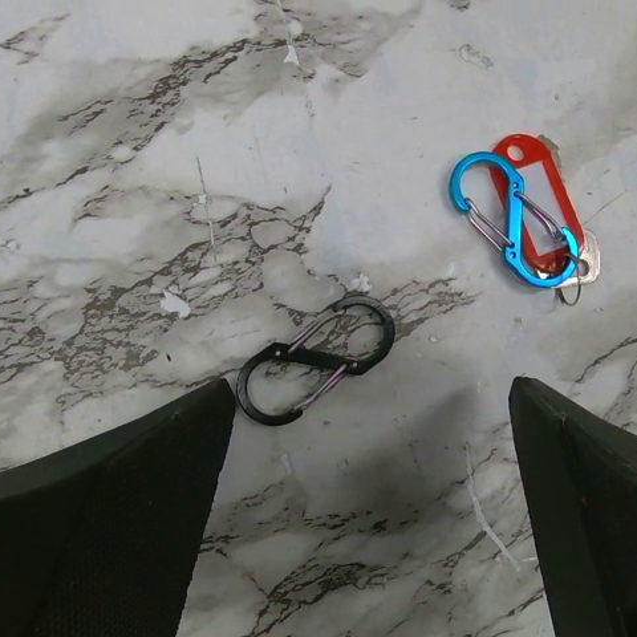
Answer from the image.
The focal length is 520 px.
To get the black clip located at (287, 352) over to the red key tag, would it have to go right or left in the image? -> right
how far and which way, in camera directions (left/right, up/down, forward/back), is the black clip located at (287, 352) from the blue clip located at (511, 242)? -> left 2.7 inches, then down 1.4 inches, then back 0.4 inches
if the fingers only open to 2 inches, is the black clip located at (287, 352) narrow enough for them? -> yes
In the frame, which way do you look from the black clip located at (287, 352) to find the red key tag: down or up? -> up
